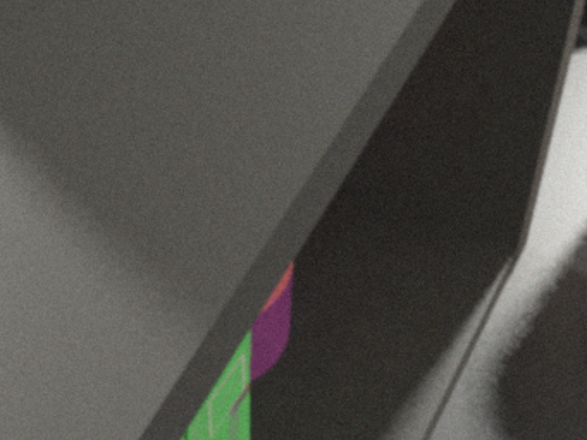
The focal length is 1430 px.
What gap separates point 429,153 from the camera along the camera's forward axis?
1.833ft

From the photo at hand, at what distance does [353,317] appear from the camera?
551mm

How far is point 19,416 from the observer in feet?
0.714

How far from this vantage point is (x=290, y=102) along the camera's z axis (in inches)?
10.28

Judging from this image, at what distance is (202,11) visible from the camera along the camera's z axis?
0.276 m

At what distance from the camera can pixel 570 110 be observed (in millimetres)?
649
